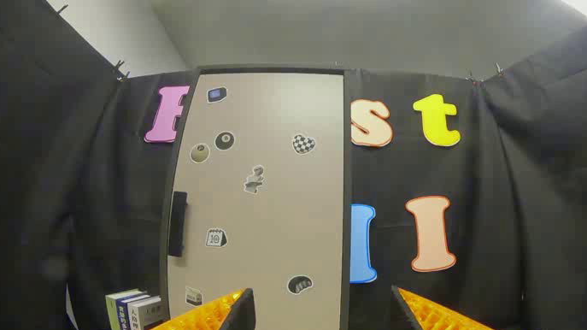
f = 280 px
> Tell me the distance from the viewpoint to the spot at pixel (x=271, y=132).
Maybe 57.4 centimetres.
> I want to know how far the spot at pixel (x=117, y=307) is from the camera.
That's 52.3 centimetres.
> the depth at the spot at pixel (x=316, y=270)?
47.8 centimetres, roughly.
> Seen from the camera, which is farther off, the spot at pixel (x=321, y=79) or the spot at pixel (x=137, y=268)?
The spot at pixel (x=137, y=268), I'd say.
> Tell me the distance from the camera to the spot at pixel (x=196, y=85).
I'd estimate 63.6 centimetres.
> What depth would a depth sensor at the camera report for the spot at pixel (x=162, y=79)?
It's about 123.5 centimetres away.
